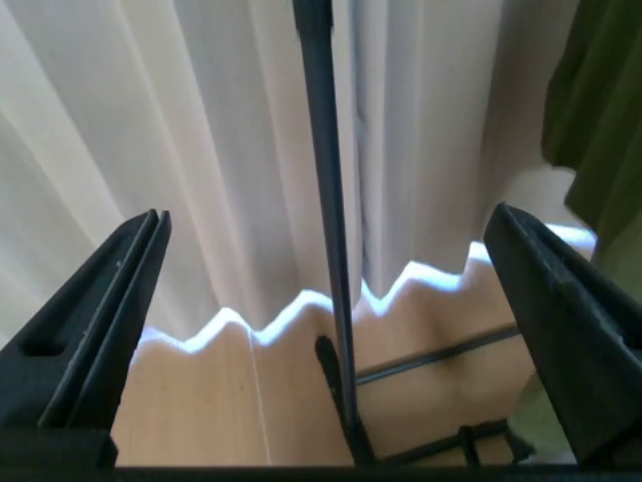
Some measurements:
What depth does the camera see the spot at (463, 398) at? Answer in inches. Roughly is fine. Around 34 in.
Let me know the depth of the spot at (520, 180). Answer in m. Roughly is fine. About 0.82 m from the camera.
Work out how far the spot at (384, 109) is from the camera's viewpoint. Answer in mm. Its depth is about 643 mm.
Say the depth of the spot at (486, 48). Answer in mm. I'd estimate 613 mm.
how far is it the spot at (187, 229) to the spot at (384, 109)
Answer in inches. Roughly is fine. I get 14 in.
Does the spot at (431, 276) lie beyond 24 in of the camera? yes
